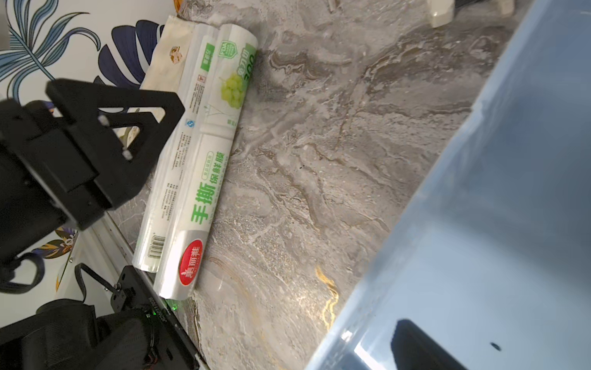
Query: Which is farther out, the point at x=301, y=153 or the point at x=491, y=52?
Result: the point at x=301, y=153
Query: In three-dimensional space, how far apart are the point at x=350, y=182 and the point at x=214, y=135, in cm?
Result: 16.4 cm
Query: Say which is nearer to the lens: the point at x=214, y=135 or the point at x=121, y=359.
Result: the point at x=121, y=359
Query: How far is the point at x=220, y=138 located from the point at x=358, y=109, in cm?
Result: 15.8 cm
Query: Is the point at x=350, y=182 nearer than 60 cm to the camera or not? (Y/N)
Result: Y
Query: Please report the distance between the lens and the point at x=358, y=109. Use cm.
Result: 25.4 cm
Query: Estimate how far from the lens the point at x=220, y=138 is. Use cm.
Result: 30.4 cm
